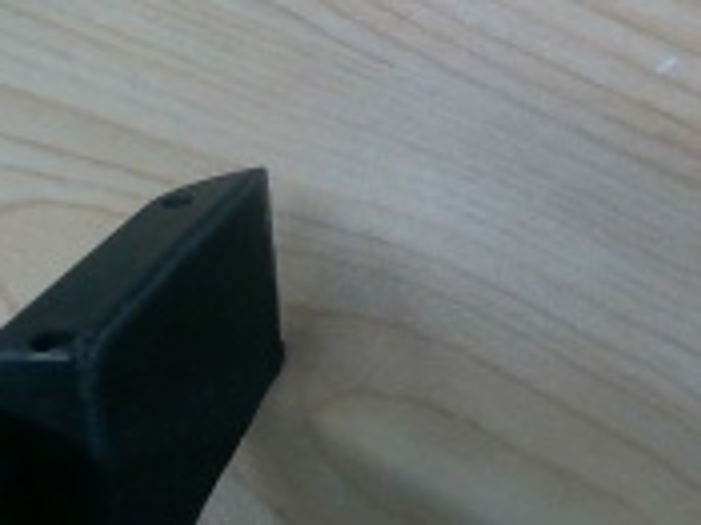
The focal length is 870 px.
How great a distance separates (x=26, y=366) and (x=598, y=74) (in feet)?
0.282

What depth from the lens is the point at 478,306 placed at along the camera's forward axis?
113 millimetres

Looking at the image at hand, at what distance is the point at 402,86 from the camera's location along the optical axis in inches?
4.97

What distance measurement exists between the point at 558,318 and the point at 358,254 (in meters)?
0.028

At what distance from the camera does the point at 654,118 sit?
0.117 meters

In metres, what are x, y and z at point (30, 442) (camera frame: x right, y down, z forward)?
(-0.022, 0.013, 0.070)

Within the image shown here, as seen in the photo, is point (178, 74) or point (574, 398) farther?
point (178, 74)

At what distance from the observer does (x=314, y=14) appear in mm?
133

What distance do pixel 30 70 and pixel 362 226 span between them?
57 mm

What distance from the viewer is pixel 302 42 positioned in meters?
0.132

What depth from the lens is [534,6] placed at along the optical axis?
0.127 metres

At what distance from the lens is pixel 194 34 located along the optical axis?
0.447ft

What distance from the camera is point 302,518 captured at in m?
0.109

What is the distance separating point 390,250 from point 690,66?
51 millimetres

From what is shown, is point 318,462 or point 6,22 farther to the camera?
point 6,22

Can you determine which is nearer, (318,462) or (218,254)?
(218,254)

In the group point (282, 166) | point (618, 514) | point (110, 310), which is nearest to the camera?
point (110, 310)

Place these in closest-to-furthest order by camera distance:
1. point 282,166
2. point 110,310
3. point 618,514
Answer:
point 110,310
point 618,514
point 282,166

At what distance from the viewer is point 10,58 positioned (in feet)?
0.461

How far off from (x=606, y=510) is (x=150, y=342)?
0.058 metres

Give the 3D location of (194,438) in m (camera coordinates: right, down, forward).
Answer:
(-0.013, 0.015, 0.082)

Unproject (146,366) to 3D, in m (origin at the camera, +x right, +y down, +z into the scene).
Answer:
(-0.015, 0.008, 0.073)

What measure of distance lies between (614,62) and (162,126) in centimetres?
6.6
